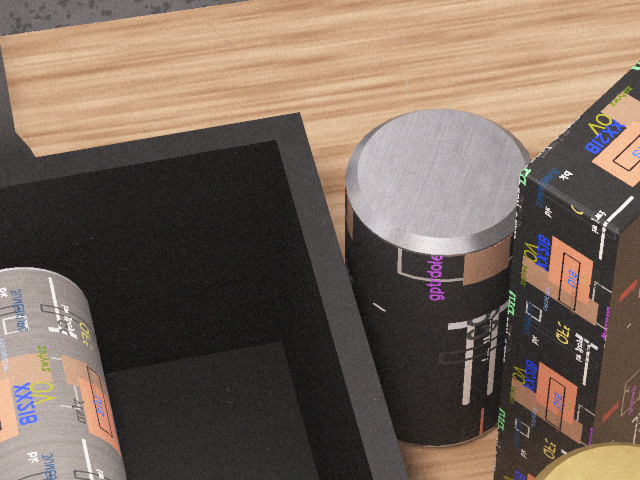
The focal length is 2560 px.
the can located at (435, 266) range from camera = 86.4 centimetres
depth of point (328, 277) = 85.1 centimetres
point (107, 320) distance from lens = 94.6 centimetres
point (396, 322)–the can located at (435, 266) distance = 3.8 centimetres
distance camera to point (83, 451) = 81.3 centimetres
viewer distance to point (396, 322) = 89.4 centimetres
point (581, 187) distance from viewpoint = 79.6 centimetres
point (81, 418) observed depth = 82.5 centimetres
